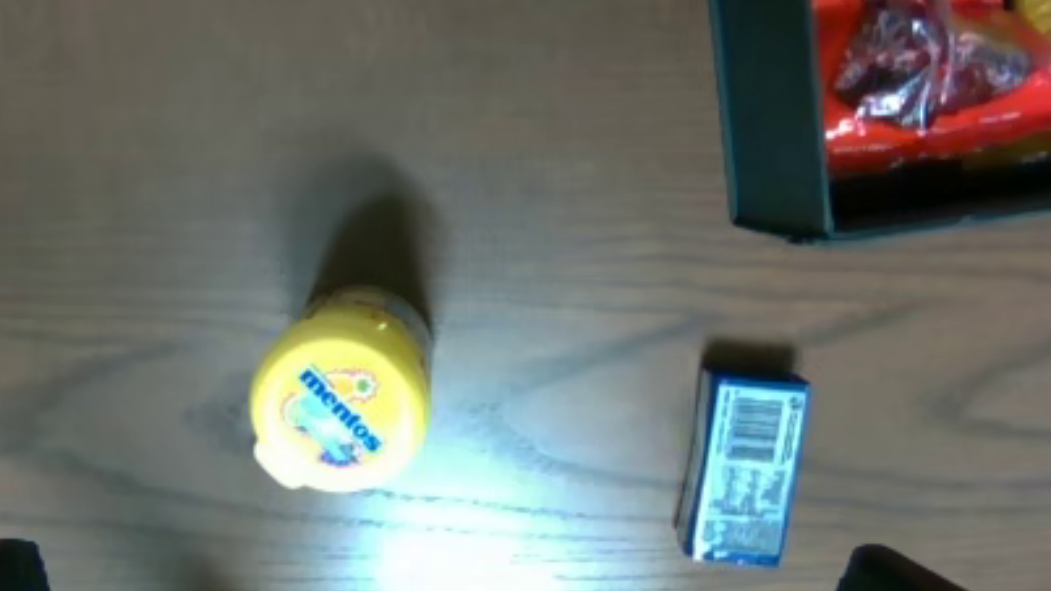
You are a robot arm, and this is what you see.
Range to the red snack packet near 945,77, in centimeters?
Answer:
28.0 cm
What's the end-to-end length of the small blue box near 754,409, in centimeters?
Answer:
7.6 cm
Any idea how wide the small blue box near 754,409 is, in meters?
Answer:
0.041 m
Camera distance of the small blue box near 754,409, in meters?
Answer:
0.329 m
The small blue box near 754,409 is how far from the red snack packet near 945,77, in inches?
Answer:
5.3 in
